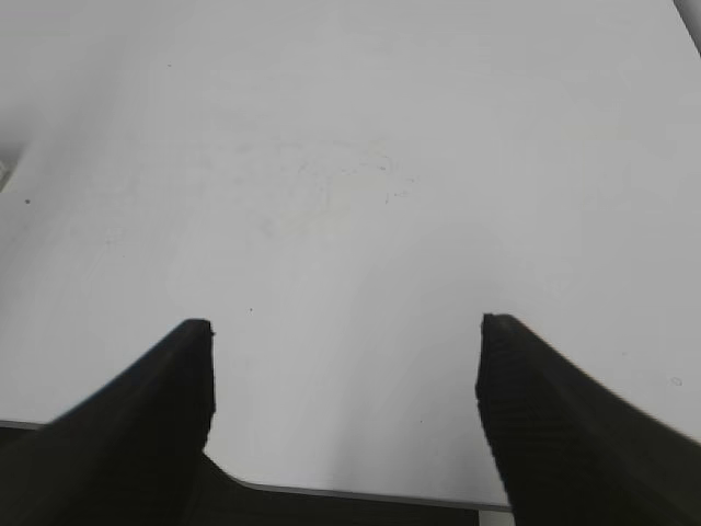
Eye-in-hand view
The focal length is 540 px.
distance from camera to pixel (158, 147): 49.4 cm.
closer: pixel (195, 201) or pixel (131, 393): Pixel (131, 393).
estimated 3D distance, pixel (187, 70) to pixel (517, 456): 54.8 cm.
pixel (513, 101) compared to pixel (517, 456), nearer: Pixel (517, 456).
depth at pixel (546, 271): 40.1 cm.
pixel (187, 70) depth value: 56.0 cm.
